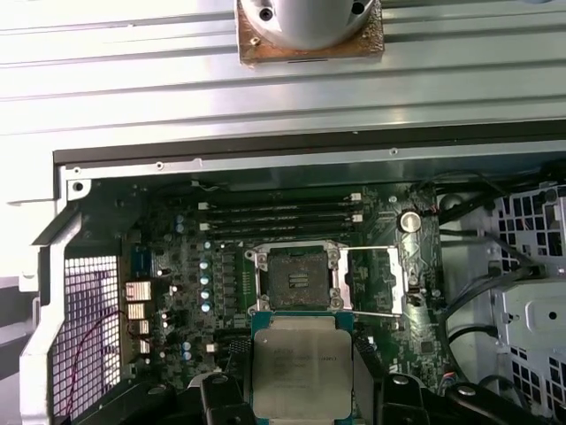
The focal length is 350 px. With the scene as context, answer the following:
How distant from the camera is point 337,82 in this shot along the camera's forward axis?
0.381 m

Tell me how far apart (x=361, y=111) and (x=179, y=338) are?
0.300 meters

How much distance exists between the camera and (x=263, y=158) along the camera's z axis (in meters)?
0.204

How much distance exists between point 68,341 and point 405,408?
23.5 centimetres

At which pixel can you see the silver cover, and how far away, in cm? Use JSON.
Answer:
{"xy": [376, 279], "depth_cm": 34.5}

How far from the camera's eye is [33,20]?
1.283 feet

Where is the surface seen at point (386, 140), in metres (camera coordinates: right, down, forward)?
(0.061, -0.044, 0.203)

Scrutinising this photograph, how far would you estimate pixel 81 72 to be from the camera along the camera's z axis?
1.268 ft

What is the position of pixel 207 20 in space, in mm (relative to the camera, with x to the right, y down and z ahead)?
(-83, -218, 390)

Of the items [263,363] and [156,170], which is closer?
[263,363]

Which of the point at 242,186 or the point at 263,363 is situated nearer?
the point at 263,363

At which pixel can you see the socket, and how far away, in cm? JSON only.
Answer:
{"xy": [296, 279], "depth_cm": 34.5}

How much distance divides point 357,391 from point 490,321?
28.1cm

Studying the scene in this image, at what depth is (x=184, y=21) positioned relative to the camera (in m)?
0.390

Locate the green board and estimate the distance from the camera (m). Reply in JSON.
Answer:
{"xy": [181, 293], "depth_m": 0.347}

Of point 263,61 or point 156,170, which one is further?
point 263,61

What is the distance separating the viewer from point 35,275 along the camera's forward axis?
0.218 m

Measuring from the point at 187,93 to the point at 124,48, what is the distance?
89 millimetres

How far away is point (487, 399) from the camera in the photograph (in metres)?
0.098

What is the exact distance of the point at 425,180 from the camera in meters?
0.340
